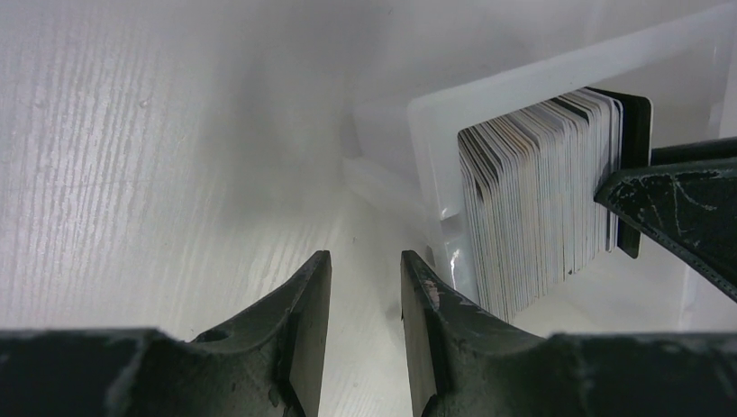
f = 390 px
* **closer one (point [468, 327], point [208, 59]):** point [468, 327]
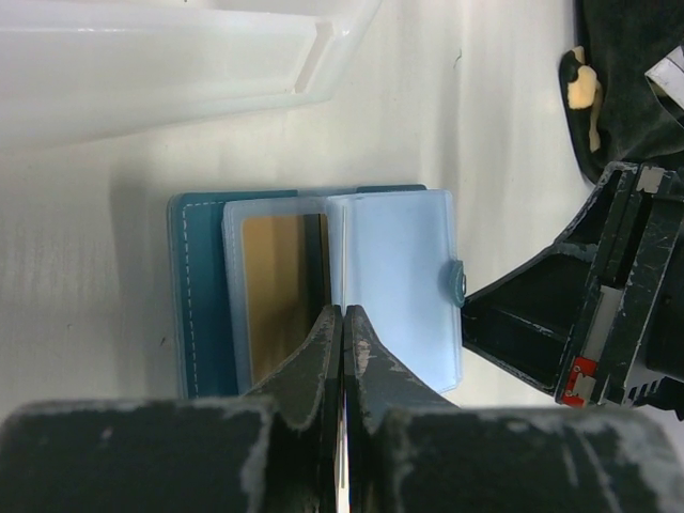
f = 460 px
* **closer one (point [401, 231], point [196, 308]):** point [196, 308]
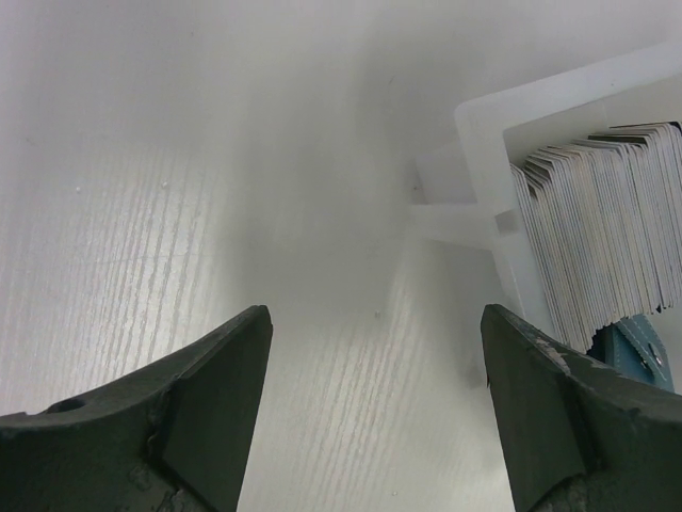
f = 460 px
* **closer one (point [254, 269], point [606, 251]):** point [606, 251]
